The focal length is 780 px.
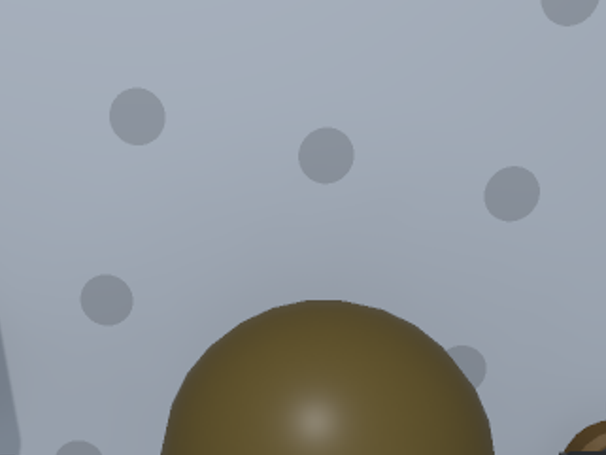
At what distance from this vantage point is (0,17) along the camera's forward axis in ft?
0.474

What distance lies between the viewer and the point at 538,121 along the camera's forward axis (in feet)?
0.510

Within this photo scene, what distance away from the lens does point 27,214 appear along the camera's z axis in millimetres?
150

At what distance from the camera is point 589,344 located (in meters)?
0.164

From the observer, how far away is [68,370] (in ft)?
0.512

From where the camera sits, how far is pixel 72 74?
14.7 cm

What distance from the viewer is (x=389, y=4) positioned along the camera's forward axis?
150 millimetres

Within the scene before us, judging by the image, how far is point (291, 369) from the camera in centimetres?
11.4
